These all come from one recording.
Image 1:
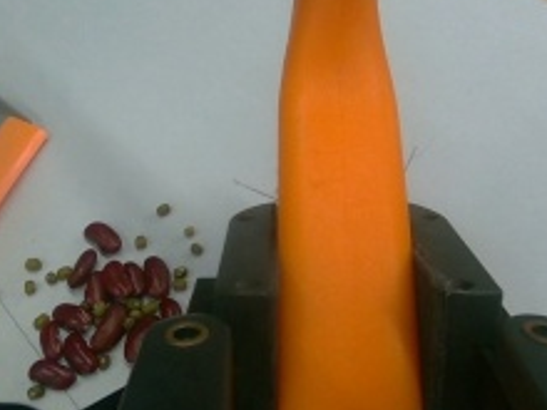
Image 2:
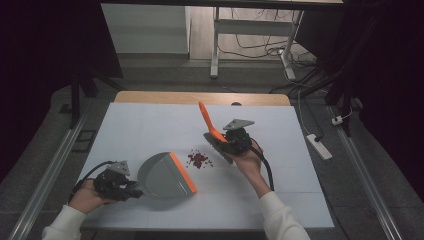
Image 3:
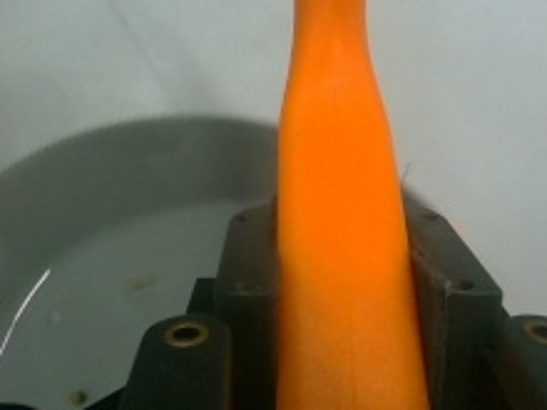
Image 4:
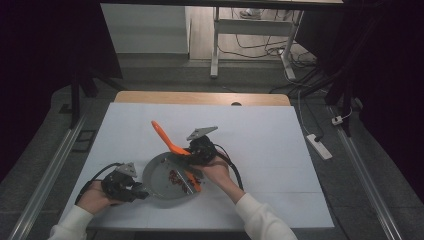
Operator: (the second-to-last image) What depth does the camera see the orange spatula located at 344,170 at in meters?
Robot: 0.097 meters
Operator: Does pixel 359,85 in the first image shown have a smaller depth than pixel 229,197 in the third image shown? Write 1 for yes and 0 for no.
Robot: 1
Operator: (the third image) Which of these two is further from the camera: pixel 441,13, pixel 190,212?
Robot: Pixel 441,13
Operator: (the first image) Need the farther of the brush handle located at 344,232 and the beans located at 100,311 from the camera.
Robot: The beans
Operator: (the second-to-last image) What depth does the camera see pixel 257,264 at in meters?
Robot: 0.085 meters
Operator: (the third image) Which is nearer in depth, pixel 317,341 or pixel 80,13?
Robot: Pixel 317,341
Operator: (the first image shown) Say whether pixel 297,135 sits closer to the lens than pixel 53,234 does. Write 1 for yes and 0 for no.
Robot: 1
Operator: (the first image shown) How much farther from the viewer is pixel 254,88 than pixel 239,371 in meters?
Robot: 0.177 meters
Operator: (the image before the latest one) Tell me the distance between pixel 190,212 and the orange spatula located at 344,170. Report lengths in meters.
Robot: 0.125 meters
